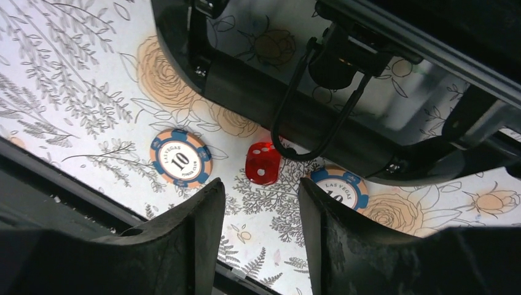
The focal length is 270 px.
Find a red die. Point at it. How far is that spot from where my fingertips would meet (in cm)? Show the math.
Where the fingertips would meet: at (261, 183), depth ≈ 14.9 cm
Red die: at (263, 157), depth ≈ 13.8 cm
Forward = object depth - fingertip depth = 13.8 - 14.9 = -1.1 cm
Right of the fingertips ≈ 0.1 cm
Down from the fingertips ≈ -1.5 cm
Total distance = sqrt(forward^2 + right^2 + down^2) = sqrt((-1.1)^2 + 0.1^2 + (-1.5)^2) = 1.9 cm
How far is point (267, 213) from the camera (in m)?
0.173
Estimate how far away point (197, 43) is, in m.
0.106
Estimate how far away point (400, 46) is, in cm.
7.1
